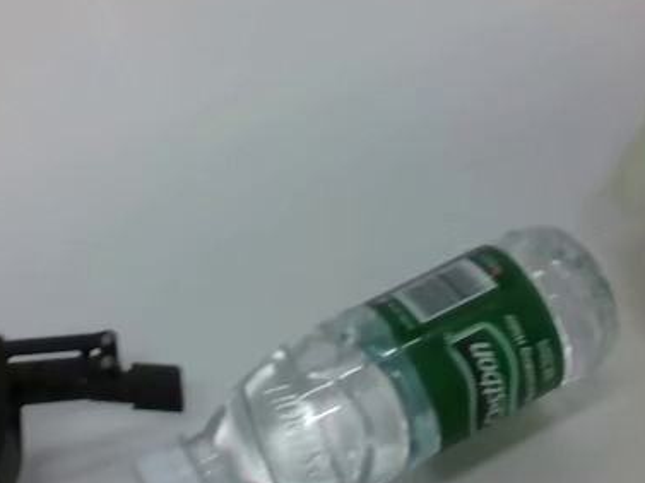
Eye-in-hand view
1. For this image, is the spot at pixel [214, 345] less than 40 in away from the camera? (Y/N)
Y
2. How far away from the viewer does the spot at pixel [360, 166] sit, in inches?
20.7 in
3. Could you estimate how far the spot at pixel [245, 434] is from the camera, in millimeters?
344 mm
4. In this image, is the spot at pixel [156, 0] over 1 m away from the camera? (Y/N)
N
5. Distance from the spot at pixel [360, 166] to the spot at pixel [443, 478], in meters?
0.197 m
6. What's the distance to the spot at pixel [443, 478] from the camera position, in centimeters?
37.5 cm
